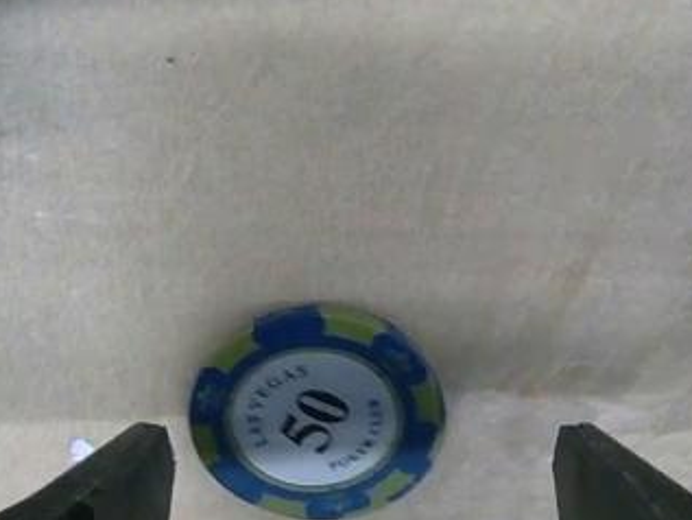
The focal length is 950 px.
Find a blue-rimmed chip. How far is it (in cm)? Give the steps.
Position in the image: (313, 403)
Edge pixels: (191, 411), (444, 411)
Size in the image = 444 − 191 = 253 px
Actual size ≈ 4.1 cm
Depth = focal length × actual size / size in the image = 950 × 4.1 / 253 = 15.4 cm
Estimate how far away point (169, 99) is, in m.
0.132
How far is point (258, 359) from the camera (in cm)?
14.9
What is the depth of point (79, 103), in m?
0.132
